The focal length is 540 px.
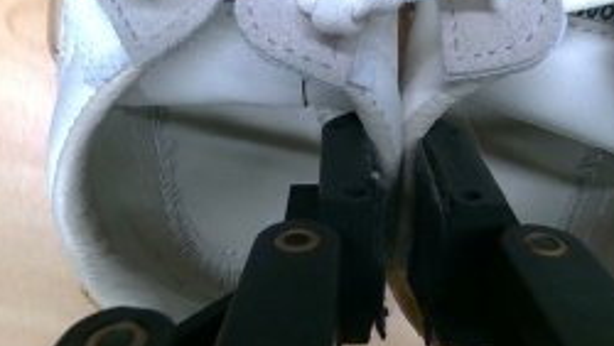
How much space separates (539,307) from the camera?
0.06 meters

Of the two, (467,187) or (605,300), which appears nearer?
(605,300)

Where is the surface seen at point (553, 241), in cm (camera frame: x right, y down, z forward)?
(3.4, 0.9, 7.1)

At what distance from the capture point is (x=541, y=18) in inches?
3.28

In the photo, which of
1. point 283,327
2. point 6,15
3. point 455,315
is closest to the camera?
point 283,327

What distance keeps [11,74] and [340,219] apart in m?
0.15

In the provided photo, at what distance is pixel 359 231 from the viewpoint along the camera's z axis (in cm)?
7.7

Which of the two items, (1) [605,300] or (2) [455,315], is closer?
(1) [605,300]

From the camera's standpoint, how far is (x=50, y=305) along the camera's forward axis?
204 mm

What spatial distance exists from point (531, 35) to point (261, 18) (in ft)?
0.14

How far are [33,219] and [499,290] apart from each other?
0.561ft

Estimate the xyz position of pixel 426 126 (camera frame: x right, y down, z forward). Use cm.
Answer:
(2.2, -0.9, 9.6)

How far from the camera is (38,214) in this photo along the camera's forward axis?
0.632 feet

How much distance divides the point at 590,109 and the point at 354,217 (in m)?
0.05

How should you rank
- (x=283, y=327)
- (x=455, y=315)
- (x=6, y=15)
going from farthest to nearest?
(x=6, y=15) → (x=455, y=315) → (x=283, y=327)

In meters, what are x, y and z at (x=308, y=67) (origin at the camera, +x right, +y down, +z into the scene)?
(0.000, -0.017, 0.084)

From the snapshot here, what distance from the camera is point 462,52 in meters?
0.09

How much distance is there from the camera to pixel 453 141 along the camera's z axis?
3.69 inches

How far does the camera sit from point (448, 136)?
95 mm

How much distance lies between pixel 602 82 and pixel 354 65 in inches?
1.81

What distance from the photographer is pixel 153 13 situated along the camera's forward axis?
85 mm

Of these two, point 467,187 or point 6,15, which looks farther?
point 6,15

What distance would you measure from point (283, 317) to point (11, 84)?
157 mm
